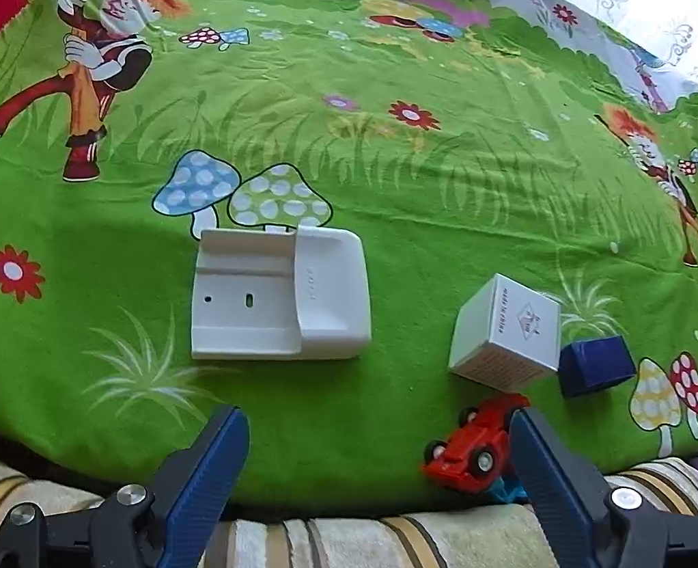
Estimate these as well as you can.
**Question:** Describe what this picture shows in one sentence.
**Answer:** A gripper reaches over a green cartoon-print cloth holding a white plastic holder, a white box, a small dark blue block and a red toy car.

**Question:** How far away does the dark blue box near (597, 365) sit from the point where this was shot?
**Answer:** 20.4 centimetres.

**Question:** distance camera the red toy car near (474, 447)
**Answer:** 16.3 centimetres.

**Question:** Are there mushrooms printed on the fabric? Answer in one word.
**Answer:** Yes

**Question:** What's the z-distance of the white plastic holder near (283, 296) from the camera?
**Answer:** 20.7 centimetres.

**Question:** Distance from the red toy car near (474, 447) to the green cartoon tablecloth near (385, 167)?
**Answer:** 18.3 centimetres.

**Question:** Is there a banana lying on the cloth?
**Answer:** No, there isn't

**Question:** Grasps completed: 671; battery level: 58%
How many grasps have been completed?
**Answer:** 671 grasps

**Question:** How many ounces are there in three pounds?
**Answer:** There are 48 ounces in three pounds.

